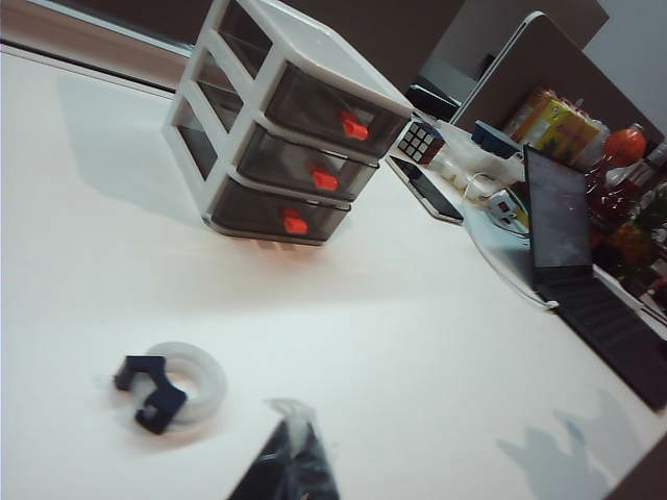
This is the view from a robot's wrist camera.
Input: Estimate the camera's range to the drawer at <274, 160>. Report lengths in mm.
Output: 370 mm
Input: Relative to the gripper, how far over to the left or right is the drawer at <274, 160>, in mm?
Output: left 47 mm
